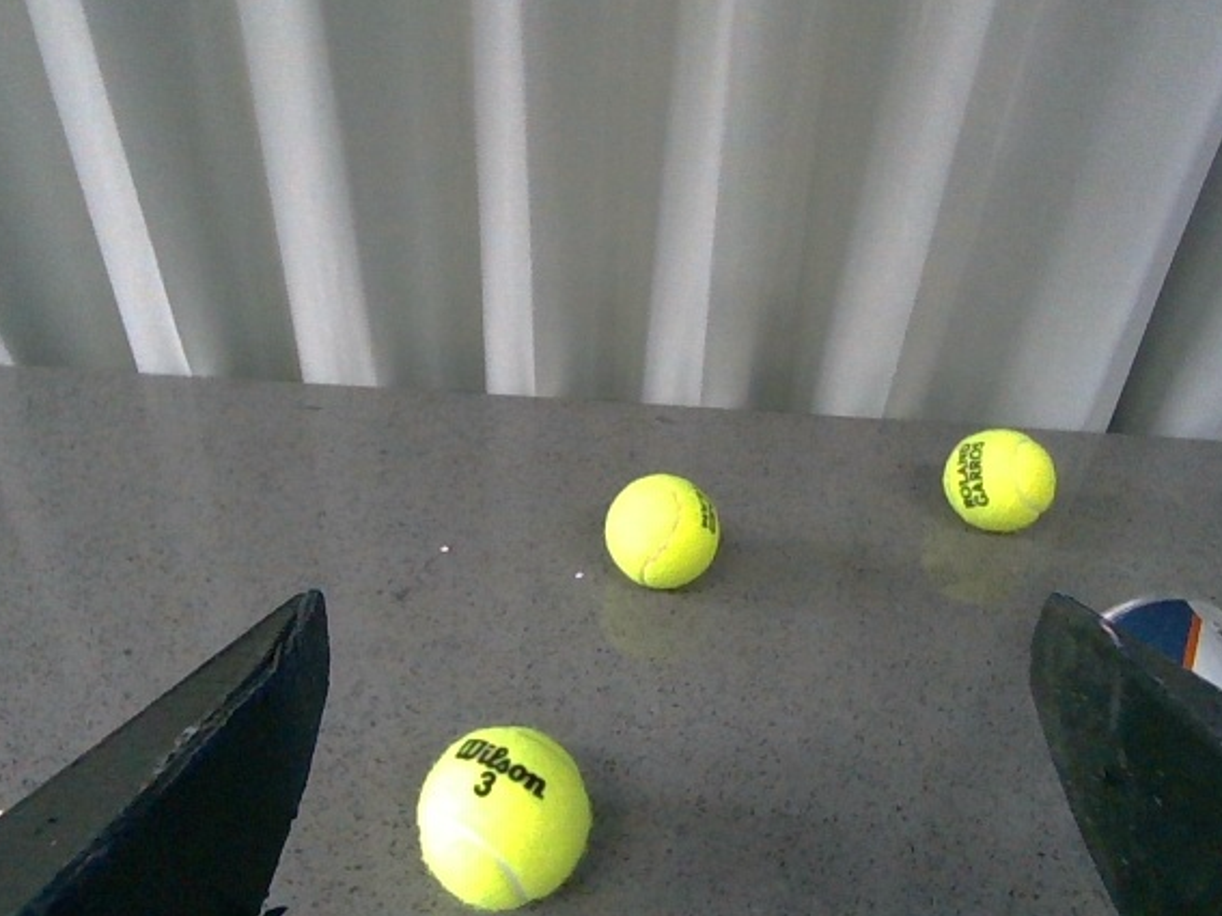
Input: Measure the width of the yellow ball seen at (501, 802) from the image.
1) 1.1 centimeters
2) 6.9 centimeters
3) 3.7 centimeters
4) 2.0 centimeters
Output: 2)
